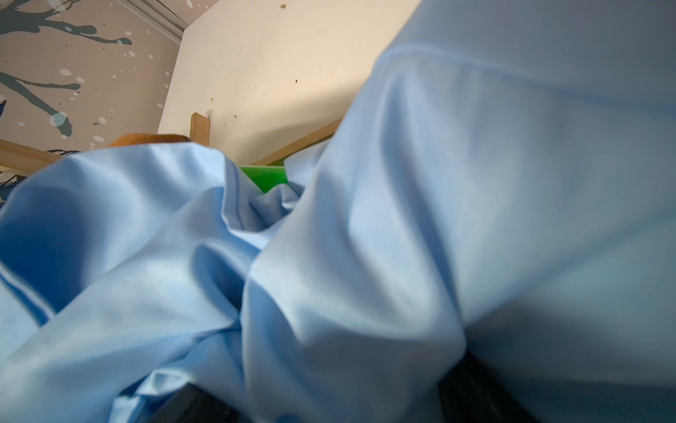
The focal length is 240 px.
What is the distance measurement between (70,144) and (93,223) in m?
0.595

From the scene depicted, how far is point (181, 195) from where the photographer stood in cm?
10.2

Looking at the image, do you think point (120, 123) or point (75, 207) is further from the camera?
point (120, 123)

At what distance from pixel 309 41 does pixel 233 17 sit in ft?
0.796

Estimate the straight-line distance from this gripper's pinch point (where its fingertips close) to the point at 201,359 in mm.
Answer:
51

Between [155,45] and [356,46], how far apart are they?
62.3 centimetres

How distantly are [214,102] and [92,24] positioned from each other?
380mm

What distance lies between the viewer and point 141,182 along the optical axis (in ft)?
0.327

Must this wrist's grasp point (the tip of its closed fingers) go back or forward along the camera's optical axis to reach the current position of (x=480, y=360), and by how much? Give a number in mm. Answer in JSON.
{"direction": "back", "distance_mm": 25}

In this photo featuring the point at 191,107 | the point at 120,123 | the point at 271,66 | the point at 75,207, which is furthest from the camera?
the point at 120,123

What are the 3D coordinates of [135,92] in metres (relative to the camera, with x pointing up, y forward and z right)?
(0.254, 0.554, -0.478)

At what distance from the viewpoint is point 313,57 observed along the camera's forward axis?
0.263m

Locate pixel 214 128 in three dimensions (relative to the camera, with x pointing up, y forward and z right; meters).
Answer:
(0.118, 0.369, -0.195)

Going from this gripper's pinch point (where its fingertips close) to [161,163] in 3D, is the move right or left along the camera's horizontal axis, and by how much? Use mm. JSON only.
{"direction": "left", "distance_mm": 78}

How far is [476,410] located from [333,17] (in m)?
0.315

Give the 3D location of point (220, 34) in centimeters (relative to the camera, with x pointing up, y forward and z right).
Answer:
(29.4, 42.7, -21.4)

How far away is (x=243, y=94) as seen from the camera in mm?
338

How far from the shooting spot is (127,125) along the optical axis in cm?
54.4

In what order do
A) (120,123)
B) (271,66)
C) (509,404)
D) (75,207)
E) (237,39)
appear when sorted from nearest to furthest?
(509,404) → (75,207) → (271,66) → (237,39) → (120,123)

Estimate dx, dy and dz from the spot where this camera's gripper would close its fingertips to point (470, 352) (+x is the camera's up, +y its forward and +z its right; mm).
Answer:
(11, -25, 38)

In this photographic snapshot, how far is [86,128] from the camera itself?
493 mm

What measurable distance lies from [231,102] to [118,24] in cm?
43.3

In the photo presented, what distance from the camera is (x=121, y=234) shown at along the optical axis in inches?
3.91

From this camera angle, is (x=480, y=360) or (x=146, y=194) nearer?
(x=480, y=360)

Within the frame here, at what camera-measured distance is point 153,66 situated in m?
0.578

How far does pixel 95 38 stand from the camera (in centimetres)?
49.5

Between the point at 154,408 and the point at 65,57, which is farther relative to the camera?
the point at 65,57
